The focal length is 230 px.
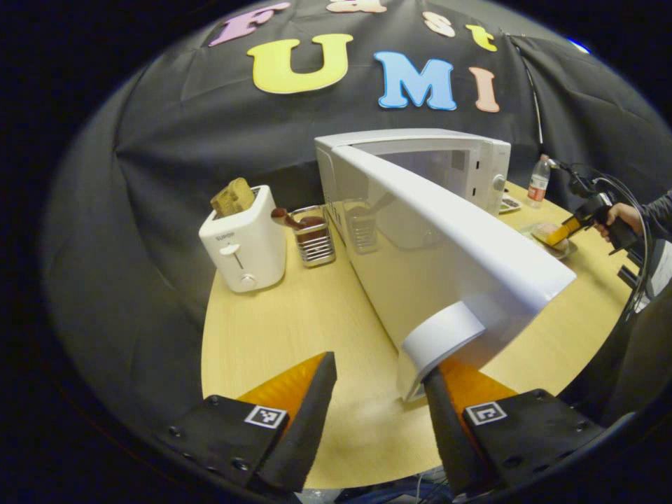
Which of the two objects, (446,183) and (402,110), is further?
(402,110)

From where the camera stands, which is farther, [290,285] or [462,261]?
[290,285]

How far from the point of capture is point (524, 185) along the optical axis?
0.861m

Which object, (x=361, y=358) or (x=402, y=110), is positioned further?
(x=402, y=110)

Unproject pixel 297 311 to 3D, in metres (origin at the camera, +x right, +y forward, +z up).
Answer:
(-0.072, 0.393, -0.121)

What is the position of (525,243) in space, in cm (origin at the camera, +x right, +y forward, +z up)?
(9.6, 8.4, 0.6)

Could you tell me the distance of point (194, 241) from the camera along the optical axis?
26.46 inches

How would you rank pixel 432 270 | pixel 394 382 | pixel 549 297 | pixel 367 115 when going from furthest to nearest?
pixel 367 115, pixel 394 382, pixel 432 270, pixel 549 297

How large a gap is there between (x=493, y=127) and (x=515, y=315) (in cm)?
114.0

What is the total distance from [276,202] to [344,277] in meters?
0.391

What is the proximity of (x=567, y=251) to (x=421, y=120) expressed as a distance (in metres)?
0.721

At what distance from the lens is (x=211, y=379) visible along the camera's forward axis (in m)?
0.277

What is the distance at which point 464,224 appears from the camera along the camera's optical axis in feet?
0.353

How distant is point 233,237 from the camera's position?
1.210ft

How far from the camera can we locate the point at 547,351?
0.206 metres

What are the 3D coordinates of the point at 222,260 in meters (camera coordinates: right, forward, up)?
(-0.218, 0.390, -0.017)

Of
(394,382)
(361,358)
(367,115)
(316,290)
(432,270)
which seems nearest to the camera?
(432,270)

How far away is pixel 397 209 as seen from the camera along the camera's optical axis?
0.544 ft

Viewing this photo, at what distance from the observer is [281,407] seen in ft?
0.251

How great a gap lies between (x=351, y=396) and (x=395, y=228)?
0.255 m

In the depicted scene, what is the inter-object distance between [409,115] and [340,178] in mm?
597

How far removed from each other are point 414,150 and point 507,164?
28.2cm

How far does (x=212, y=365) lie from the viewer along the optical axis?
0.301 metres
